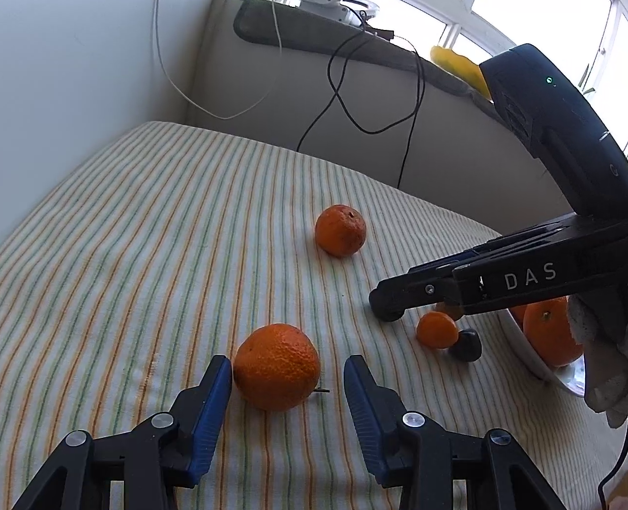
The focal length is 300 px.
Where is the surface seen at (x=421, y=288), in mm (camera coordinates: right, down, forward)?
(56, 16, 150)

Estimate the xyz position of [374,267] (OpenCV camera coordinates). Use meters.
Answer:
(0.048, 0.009, 0.237)

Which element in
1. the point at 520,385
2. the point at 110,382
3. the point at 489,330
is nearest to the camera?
the point at 110,382

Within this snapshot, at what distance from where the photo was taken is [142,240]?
0.561ft

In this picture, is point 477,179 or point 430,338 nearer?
point 430,338

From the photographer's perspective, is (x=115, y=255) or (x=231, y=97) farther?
(x=231, y=97)

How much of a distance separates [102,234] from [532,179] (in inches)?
30.66

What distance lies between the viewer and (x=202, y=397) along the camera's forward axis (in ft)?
0.282

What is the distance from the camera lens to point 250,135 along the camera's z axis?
0.506m

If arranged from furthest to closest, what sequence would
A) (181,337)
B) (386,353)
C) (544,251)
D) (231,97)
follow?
1. (231,97)
2. (386,353)
3. (181,337)
4. (544,251)

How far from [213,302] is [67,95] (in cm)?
20.5

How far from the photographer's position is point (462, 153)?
53.3 cm

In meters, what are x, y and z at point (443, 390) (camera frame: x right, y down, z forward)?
(0.085, 0.084, 0.166)

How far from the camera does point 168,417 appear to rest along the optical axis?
7.1cm

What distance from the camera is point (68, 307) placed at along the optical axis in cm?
11.6

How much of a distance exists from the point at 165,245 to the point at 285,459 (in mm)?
143

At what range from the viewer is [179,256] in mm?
173

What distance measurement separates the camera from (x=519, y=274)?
86 mm

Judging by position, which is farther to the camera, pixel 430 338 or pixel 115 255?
pixel 430 338

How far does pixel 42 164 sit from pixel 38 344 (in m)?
0.144

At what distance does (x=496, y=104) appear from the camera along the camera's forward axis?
0.391ft

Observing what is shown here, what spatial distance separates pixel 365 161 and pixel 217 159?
0.344 meters

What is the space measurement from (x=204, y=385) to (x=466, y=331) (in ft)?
0.567
